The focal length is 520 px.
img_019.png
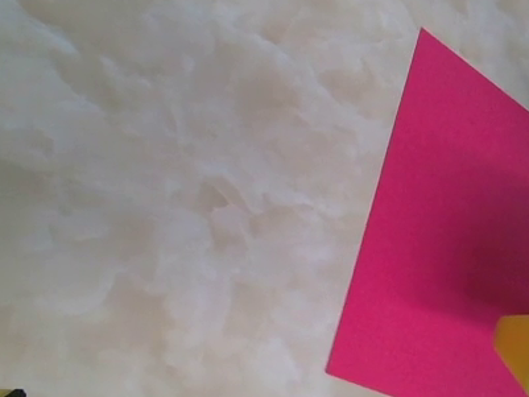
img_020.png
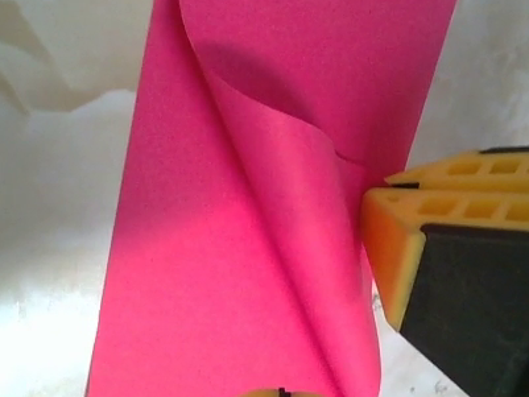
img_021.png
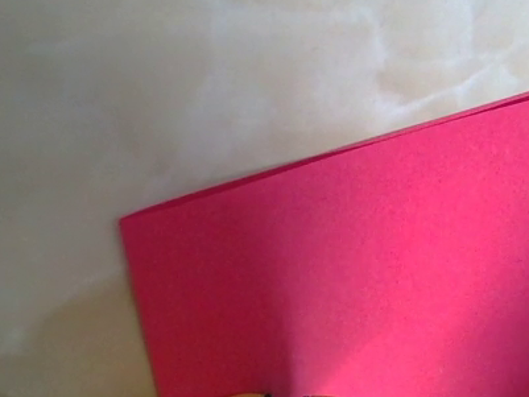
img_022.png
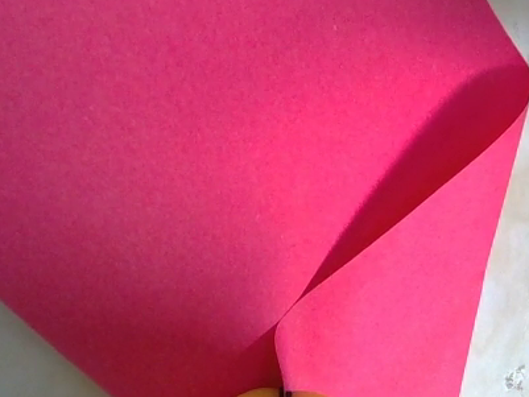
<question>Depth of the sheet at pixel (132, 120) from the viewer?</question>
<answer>71 millimetres</answer>
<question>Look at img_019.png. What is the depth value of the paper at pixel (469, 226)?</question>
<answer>279 millimetres</answer>
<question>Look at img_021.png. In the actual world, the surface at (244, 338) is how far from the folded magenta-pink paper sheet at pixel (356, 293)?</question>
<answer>23 millimetres</answer>
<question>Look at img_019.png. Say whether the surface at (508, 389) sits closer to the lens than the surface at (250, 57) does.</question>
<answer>no</answer>
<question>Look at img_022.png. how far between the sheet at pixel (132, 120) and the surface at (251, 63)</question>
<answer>20 millimetres</answer>
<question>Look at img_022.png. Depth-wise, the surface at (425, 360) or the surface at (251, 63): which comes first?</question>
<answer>the surface at (251, 63)</answer>
